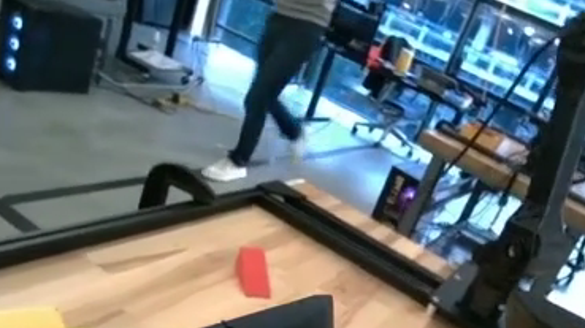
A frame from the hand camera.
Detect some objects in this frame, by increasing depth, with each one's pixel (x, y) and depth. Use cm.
red block: [251, 262]; 60.0 cm
black computer tower: [400, 189]; 286.7 cm
office chair: [379, 83]; 474.2 cm

